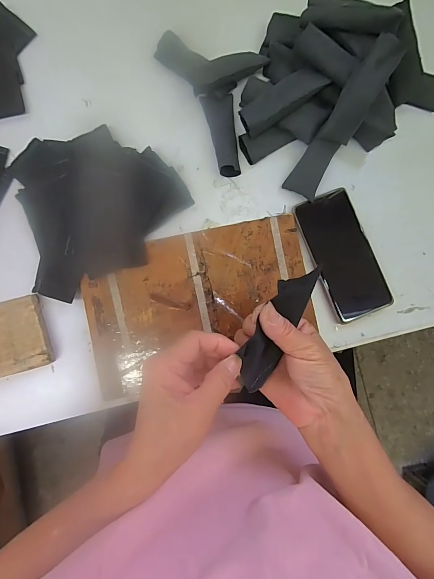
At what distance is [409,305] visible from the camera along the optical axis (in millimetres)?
406

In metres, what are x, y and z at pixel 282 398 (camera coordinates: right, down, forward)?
(0.056, 0.094, 0.269)

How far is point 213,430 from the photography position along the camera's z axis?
0.34 m

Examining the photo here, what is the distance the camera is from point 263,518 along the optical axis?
232 millimetres

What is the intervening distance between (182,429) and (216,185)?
29.8 cm

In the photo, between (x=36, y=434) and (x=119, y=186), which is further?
(x=36, y=434)

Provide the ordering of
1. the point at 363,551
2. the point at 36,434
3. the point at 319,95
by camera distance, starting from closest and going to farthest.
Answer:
1. the point at 363,551
2. the point at 319,95
3. the point at 36,434

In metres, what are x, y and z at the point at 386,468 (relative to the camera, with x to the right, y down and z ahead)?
(0.140, 0.148, 0.257)

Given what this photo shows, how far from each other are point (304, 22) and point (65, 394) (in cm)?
52.0

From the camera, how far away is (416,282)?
0.41 metres

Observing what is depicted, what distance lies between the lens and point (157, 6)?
0.41m

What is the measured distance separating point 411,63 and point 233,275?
0.33 m

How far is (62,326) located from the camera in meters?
0.38

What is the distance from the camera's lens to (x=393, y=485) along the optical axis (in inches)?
10.05

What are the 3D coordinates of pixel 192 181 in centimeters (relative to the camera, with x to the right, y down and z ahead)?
(-3.1, -13.8, 40.0)

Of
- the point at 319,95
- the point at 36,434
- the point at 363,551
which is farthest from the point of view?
the point at 36,434

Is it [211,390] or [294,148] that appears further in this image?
[294,148]

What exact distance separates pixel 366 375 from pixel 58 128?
1213 millimetres

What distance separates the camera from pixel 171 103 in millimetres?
399

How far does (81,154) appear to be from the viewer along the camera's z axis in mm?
387

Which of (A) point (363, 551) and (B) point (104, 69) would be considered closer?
(A) point (363, 551)

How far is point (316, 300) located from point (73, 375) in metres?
0.32

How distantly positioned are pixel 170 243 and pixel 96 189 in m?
0.11
